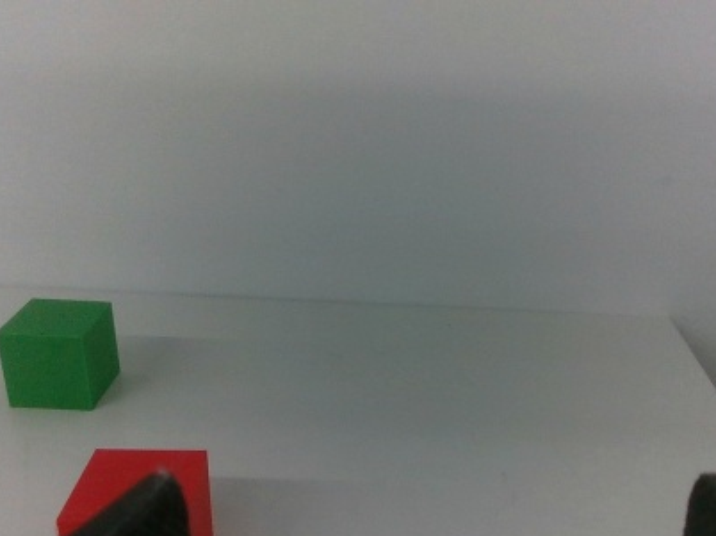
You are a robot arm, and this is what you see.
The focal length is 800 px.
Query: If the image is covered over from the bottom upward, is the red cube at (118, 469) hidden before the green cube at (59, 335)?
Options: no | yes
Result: yes
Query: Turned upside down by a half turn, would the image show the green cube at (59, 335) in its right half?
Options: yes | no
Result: yes
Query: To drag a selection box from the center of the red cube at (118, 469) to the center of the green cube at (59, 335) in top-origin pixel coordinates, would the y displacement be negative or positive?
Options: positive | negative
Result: negative
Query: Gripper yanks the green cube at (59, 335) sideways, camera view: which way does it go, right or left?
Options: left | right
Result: right
